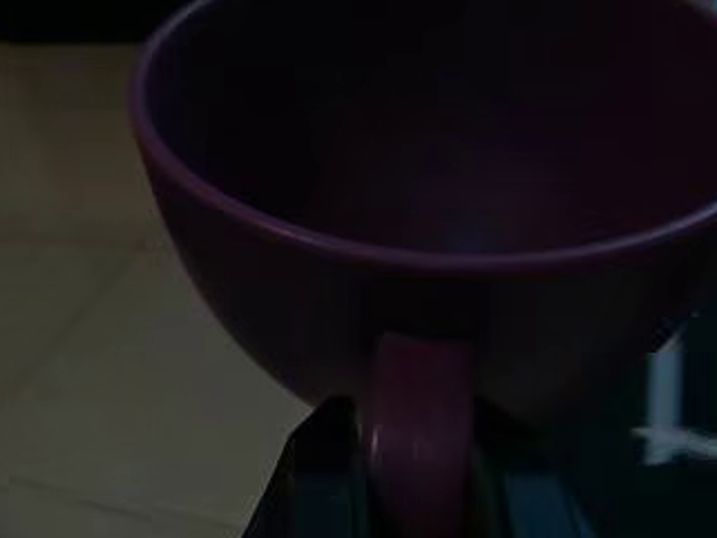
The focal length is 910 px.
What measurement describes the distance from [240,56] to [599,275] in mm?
78

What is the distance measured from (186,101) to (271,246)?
5.0 centimetres

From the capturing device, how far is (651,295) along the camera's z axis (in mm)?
101

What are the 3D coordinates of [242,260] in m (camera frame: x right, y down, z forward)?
(-0.013, -0.001, 0.103)

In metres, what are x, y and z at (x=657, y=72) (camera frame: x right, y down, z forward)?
(0.046, -0.030, 0.145)

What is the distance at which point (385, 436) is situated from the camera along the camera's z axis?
0.293 ft

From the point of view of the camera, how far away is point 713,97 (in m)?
0.134

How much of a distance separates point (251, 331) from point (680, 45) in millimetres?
78

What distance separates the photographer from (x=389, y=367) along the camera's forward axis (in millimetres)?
96

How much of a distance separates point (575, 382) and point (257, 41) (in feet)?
0.251

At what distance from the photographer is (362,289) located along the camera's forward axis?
9.6 cm

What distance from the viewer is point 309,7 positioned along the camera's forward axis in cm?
15.1

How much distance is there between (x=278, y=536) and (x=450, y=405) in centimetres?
2.3

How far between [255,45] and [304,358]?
0.197ft

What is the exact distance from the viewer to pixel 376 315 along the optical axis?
9.9cm

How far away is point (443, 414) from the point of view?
0.299 ft

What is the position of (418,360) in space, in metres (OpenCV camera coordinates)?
(0.006, 0.010, 0.096)

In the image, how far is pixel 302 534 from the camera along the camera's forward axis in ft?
0.252
